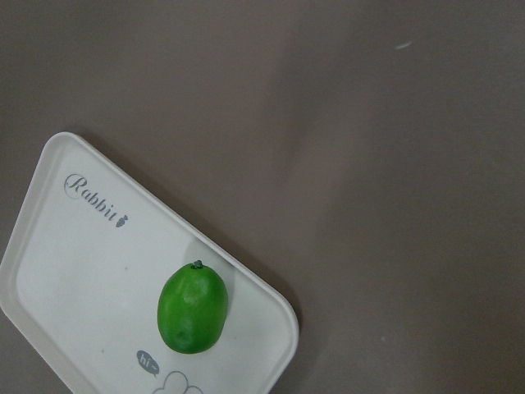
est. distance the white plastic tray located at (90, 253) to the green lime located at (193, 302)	15.3cm.
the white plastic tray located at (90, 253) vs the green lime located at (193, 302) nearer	The green lime.
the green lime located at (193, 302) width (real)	5.2cm.
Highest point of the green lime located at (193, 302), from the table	4.8cm.
